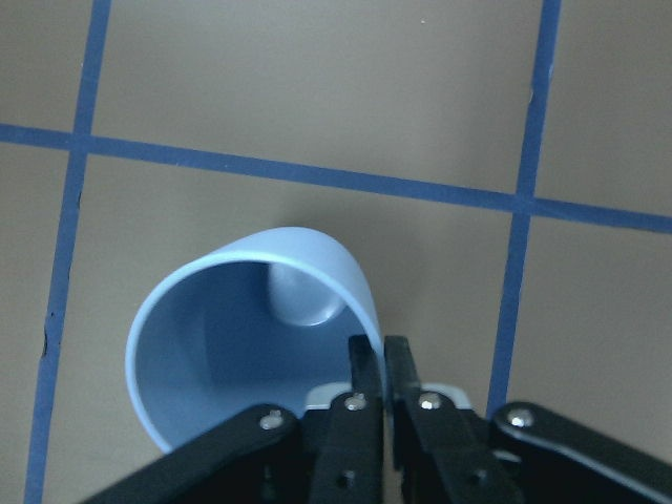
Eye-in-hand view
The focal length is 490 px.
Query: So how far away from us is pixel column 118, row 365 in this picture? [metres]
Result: 0.262
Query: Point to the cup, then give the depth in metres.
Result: column 221, row 345, 0.194m
